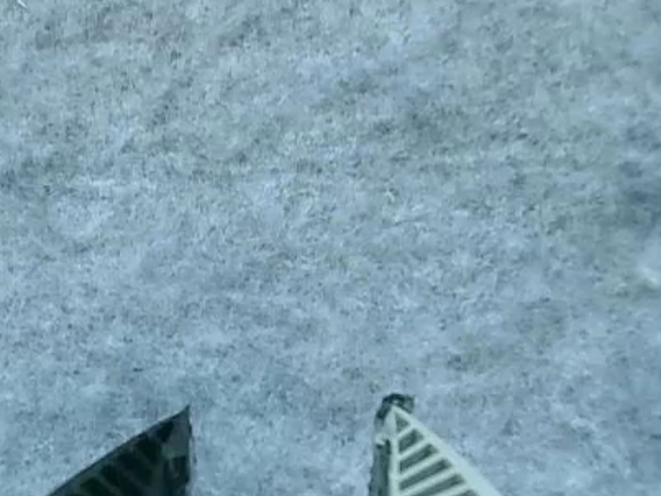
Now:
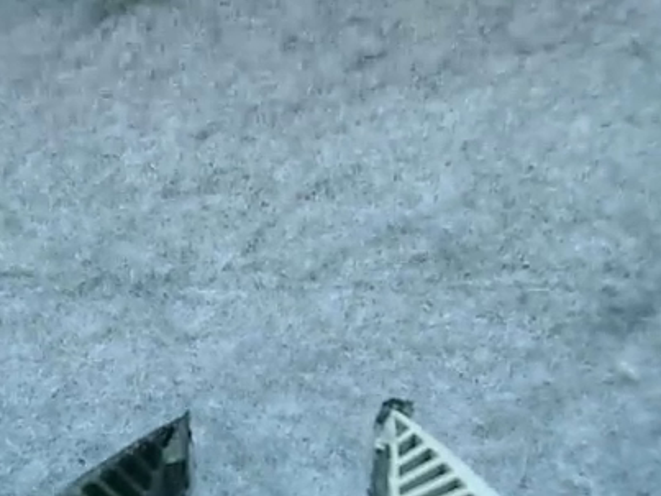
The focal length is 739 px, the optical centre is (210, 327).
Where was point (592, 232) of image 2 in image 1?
[614, 85]
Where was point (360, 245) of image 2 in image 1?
[303, 111]
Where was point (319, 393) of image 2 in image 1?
[250, 317]
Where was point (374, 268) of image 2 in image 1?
[323, 143]
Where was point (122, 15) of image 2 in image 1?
out of view
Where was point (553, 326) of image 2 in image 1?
[555, 218]
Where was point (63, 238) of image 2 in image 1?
out of view
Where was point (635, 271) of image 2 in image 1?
out of view
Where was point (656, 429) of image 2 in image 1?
out of view
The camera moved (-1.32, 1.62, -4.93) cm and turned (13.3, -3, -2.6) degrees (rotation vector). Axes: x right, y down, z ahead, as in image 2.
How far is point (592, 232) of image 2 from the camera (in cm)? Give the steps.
In image 1: (614, 85)
Lens distortion: small
Corrected for the turn = (614, 85) rotated by (-13.3, 3, 2.6) degrees = (653, 279)
Disparity in x = 653 - 592 = 61 px
Pixels from centre = 653 - 210 = 443 px
Depth = (focal length × move right - pixels from centre × move ahead) / disparity = (739 × (-1.32) - 443 × (-4.93)) / 61 = (-975.48 - (-2183.99)) / 61 = 1208.51 / 61 = 19.8 cm
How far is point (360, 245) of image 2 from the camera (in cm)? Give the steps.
In image 1: (303, 111)
Lens distortion: small
Corrected for the turn = (303, 111) rotated by (-13.3, 3, 2.6) degrees = (344, 292)
Disparity in y = 292 - 245 = 47 px
Pixels from centre = 292 - 327 = -35 px
Depth = (focal length × move down - pixels from centre × move ahead) / disparity = (739 × 1.62 - (-35) × (-4.93)) / 47 = (1197.18 - 172.55) / 47 = 1024.63 / 47 = 21.8 cm
